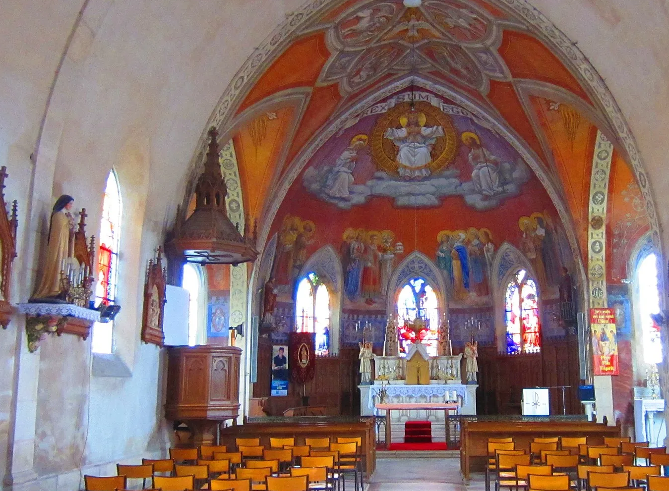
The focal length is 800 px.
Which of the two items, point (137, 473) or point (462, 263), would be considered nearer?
point (137, 473)

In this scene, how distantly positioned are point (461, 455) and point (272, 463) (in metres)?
6.08

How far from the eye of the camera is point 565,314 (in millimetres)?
24923

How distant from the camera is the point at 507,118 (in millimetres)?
22590

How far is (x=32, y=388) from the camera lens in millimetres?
10924

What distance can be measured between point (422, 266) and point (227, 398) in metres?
15.1

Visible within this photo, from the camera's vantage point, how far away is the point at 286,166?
74.7 feet

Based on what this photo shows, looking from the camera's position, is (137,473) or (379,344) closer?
(137,473)

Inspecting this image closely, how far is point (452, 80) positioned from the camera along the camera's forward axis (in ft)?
75.7

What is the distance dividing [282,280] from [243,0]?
1366cm

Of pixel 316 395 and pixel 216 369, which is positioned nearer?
pixel 216 369

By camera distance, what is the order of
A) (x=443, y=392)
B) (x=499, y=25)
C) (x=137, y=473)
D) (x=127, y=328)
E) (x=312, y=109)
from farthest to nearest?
1. (x=443, y=392)
2. (x=312, y=109)
3. (x=499, y=25)
4. (x=127, y=328)
5. (x=137, y=473)

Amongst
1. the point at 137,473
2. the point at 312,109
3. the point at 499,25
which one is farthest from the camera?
the point at 312,109

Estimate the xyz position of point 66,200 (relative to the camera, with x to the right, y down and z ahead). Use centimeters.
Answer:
(-369, -62, 1140)

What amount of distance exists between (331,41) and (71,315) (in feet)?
36.2

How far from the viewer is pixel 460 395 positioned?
26.5 m

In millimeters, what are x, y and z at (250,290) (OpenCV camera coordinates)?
(-2421, 1296, 23636)

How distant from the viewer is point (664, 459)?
12.2m

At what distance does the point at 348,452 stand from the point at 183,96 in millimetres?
7247

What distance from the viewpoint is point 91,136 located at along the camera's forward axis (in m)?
12.8

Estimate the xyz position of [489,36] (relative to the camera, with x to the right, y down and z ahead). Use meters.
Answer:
(3.75, -5.07, 19.17)

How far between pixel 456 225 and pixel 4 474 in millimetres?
20998

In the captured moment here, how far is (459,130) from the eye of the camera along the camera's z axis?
1048 inches
